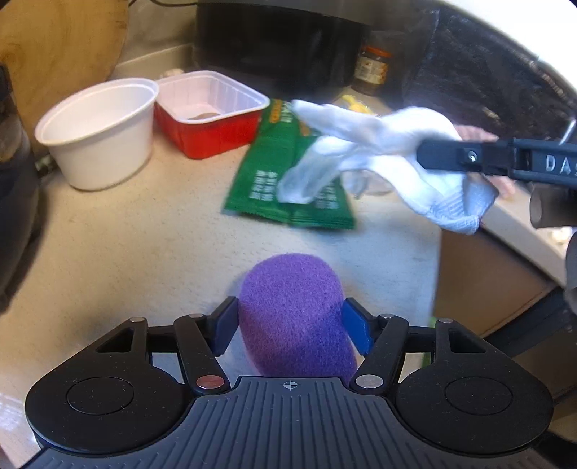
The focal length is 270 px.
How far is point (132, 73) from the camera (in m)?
0.404
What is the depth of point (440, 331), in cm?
7.9
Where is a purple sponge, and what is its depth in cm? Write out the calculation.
Location: (291, 297)
Edge pixels: (241, 331), (340, 313)
Apparent size = √((340 − 241)² + (331 − 313)²) = 101 px
Physical size ≈ 5.1 cm
Depth = focal length × physical size / apparent size = 270 × 5.1 / 101 = 13.6 cm
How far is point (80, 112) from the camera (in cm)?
22.9
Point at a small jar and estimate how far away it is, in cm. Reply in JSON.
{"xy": [371, 70], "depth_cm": 50.2}
